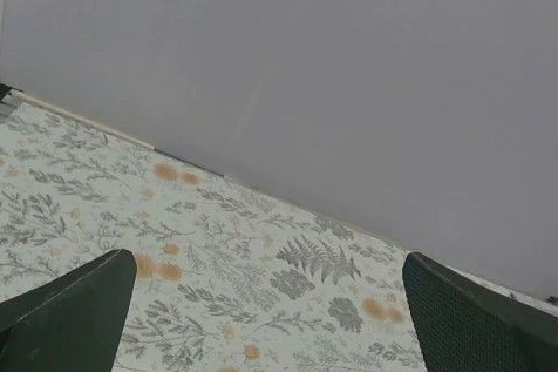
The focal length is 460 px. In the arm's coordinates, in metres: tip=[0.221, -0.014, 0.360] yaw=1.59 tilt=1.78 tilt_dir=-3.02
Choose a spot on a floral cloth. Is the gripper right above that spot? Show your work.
Floral cloth: pixel (270, 365)
Going straight down, the gripper lands: below the picture
Offset right in the picture ~ 0.164 m
Offset up in the picture ~ 0.214 m
Picture right, in the arm's axes = (cos(yaw), sin(yaw)) = (cos(1.59), sin(1.59)) = (-0.019, 1.000)
Picture up, in the arm's axes = (-sin(yaw), cos(yaw)) = (-1.000, -0.019)
Move = offset right * picture right + offset up * picture up = 0.164 * (-0.019, 1.000) + 0.214 * (-1.000, -0.019) = (-0.217, 0.160) m
Target = tip + move = (0.221, -0.014) + (-0.217, 0.160) = (0.004, 0.146) m
Length of the move = sqrt((-0.217)**2 + 0.160**2) = 0.270 m
Lined up (within 0.02 m)? 0.270 >= 0.02, so no
